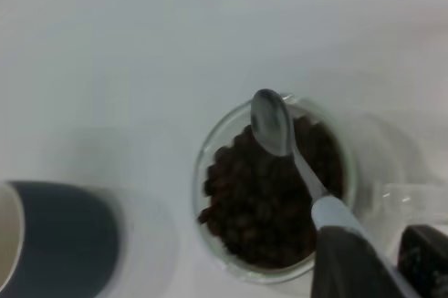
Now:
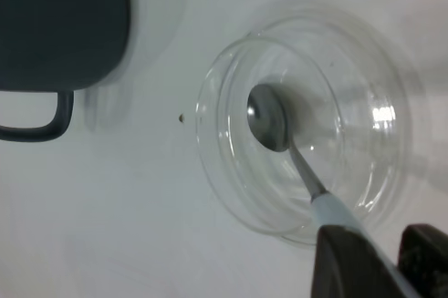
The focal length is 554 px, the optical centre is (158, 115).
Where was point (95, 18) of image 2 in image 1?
[94, 270]
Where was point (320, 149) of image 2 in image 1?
out of view
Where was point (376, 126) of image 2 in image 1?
out of view
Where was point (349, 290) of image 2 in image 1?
on the gripper
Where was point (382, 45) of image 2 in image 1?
out of view
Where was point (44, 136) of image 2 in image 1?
out of view
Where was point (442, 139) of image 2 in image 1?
out of view
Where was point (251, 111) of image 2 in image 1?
out of view
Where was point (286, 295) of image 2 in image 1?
out of view
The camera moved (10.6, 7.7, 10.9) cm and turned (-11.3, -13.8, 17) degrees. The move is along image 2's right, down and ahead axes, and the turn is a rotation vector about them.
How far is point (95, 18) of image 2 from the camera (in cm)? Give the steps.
Same point in image 1: (94, 270)
Lens distortion: small
Corrected for the turn = (94, 270) rotated by (11.3, 13.8, -17) degrees = (258, 151)
Parallax in x = 258 - 95 = 163 px
Pixels from centre = 258 - 158 = 100 px
Depth = (focal length * move right - pixels from centre * move ahead) / parallax = (554 * 10.6 - 100 * 10.9) / 163 = (5872.4 - 1090) / 163 = 4782.4 / 163 = 29.3 cm
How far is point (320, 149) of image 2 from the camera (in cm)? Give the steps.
Same point in image 1: out of view, so can't triangulate
Depth ~ 20.8 cm
